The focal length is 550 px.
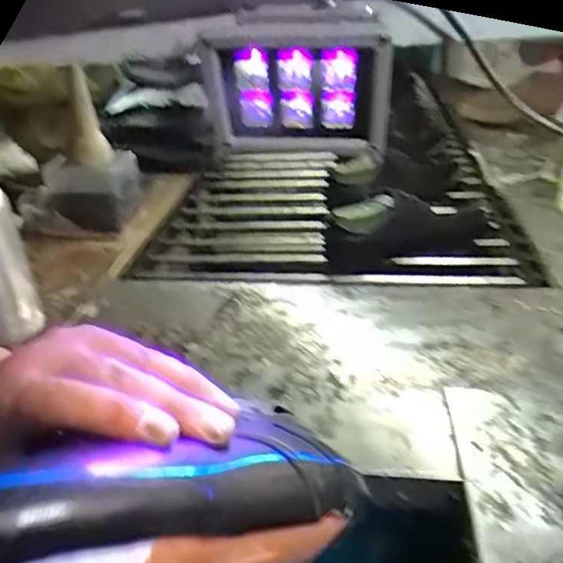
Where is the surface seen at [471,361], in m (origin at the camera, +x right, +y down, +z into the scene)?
(0.191, 0.080, 0.555)

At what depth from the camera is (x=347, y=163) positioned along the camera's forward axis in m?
0.980

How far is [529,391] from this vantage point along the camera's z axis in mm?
509

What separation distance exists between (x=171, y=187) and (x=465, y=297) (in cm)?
58.0

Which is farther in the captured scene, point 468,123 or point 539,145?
point 468,123

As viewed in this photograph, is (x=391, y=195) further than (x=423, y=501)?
Yes

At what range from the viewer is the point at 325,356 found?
1.905 feet

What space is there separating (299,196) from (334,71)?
2.372 ft

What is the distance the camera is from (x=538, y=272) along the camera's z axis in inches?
30.52

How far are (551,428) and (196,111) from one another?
1.050 meters

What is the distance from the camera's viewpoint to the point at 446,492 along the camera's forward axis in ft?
1.425

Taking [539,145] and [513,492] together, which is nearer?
[513,492]

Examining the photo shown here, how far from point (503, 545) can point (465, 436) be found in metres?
0.101

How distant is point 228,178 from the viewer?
4.132ft

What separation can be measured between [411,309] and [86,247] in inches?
20.08

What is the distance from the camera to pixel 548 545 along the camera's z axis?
0.367 m

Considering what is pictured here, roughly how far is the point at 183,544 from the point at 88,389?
0.072 metres

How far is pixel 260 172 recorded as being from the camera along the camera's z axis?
125.1 cm

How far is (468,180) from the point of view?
3.929 ft

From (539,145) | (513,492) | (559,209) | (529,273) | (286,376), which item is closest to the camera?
(513,492)

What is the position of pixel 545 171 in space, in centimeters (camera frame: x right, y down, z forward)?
(48.5, -20.1, 102.6)

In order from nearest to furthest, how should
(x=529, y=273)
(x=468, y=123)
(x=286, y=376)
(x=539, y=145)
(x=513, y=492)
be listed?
(x=513, y=492) → (x=286, y=376) → (x=529, y=273) → (x=539, y=145) → (x=468, y=123)

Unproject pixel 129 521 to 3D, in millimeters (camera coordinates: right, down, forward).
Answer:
(-48, 77, 173)
